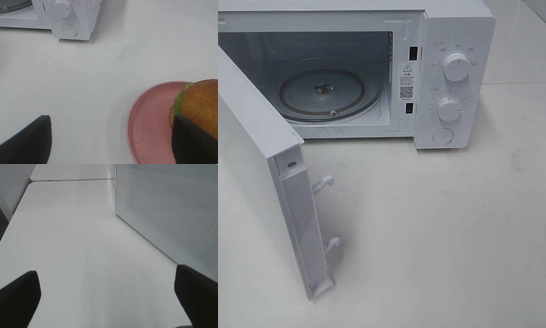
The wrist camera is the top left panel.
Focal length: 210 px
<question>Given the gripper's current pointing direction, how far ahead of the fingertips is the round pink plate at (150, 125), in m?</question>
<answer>I'd say 0.222 m.</answer>
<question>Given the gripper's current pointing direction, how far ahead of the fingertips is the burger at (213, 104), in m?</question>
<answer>I'd say 0.152 m.</answer>
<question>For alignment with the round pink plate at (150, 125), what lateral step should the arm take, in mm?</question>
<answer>From here, 73 mm to the right.</answer>
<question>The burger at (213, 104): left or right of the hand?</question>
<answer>right</answer>
